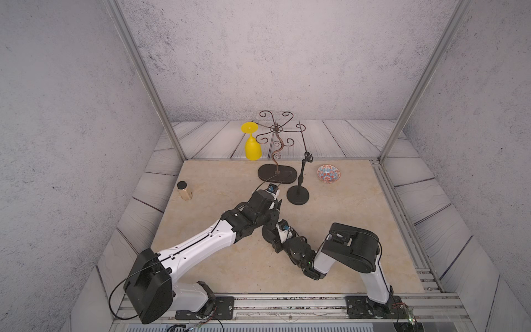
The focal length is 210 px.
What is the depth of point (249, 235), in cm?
59.6
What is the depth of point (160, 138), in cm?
102.6
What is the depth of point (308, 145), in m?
1.20
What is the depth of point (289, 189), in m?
1.09
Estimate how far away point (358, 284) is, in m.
0.80
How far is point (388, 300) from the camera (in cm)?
62.9
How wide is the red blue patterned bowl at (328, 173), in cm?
11.8
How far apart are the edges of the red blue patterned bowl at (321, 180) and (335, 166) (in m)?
0.11
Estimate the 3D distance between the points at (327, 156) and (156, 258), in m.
1.05
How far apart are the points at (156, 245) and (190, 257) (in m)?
0.58
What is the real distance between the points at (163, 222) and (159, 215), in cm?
4.4
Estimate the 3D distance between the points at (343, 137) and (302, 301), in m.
0.84
